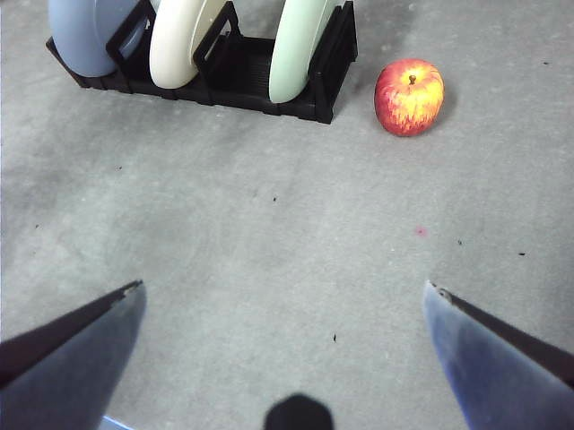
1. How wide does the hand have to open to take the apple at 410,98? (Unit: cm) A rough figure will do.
7 cm
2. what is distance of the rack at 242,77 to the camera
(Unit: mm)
543 mm
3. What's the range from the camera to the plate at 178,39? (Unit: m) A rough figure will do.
0.42 m
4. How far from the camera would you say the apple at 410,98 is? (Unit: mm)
401 mm
